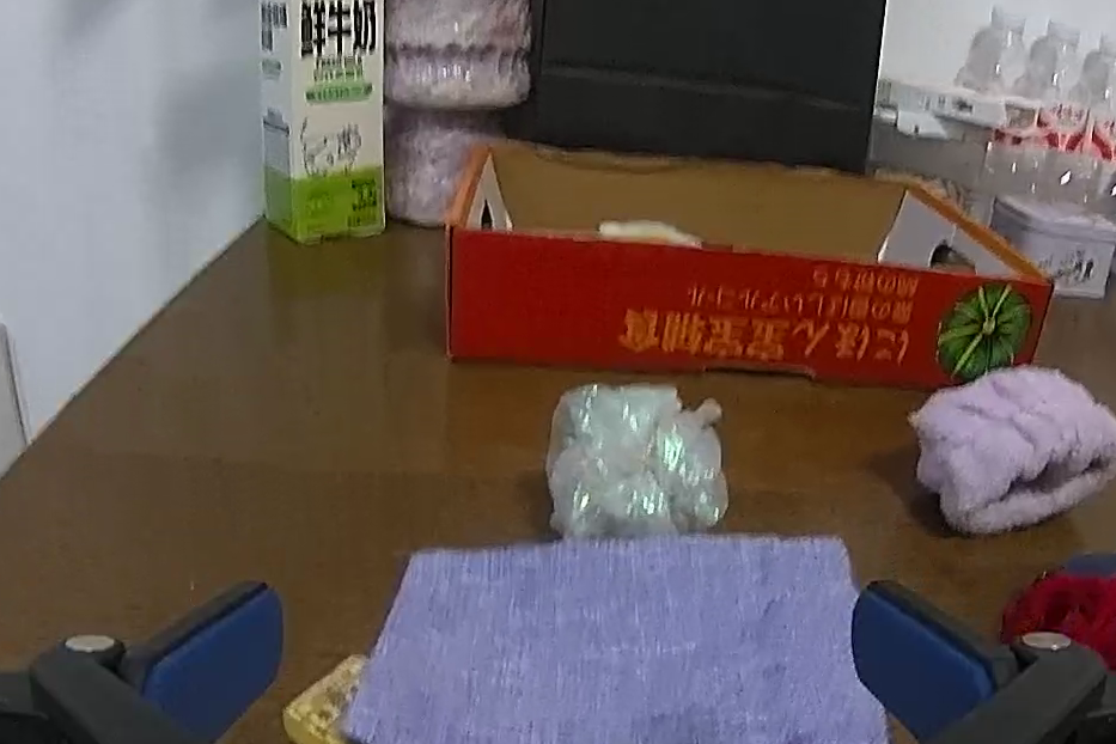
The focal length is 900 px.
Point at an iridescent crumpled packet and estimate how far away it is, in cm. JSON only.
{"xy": [636, 458], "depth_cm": 28.5}
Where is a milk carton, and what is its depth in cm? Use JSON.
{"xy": [323, 81], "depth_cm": 57.9}
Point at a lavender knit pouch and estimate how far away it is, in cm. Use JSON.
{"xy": [619, 658], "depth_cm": 24.5}
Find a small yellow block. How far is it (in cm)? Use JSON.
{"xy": [325, 712], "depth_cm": 21.6}
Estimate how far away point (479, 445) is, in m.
0.380
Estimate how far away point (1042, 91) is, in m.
0.708
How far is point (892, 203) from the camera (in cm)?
64.3
